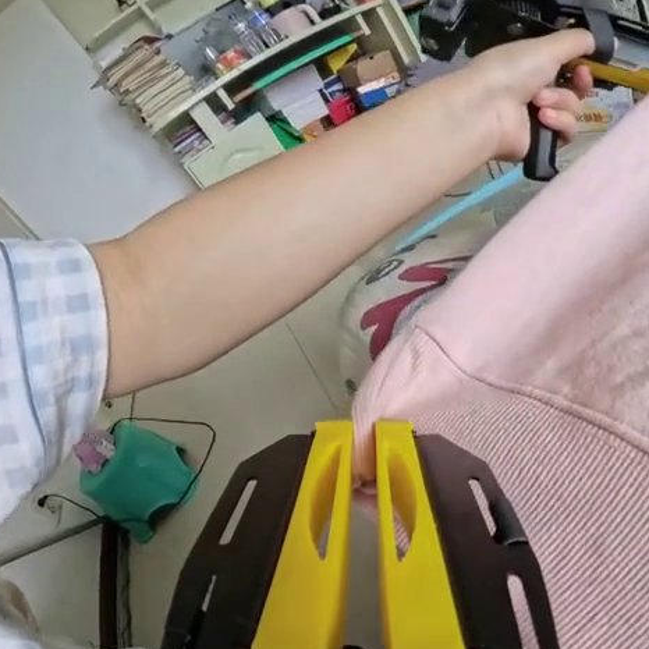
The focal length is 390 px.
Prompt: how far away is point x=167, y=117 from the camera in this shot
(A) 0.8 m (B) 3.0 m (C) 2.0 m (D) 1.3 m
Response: (C) 2.0 m

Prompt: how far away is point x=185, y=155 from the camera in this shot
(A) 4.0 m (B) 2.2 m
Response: (B) 2.2 m

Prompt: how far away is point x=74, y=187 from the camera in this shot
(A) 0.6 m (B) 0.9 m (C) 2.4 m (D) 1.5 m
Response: (C) 2.4 m

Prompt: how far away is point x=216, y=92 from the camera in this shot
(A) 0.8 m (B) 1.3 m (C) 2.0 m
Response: (C) 2.0 m

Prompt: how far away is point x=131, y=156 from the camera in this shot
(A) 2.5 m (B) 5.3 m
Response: (A) 2.5 m

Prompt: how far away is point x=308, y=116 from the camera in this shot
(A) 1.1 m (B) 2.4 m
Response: (B) 2.4 m

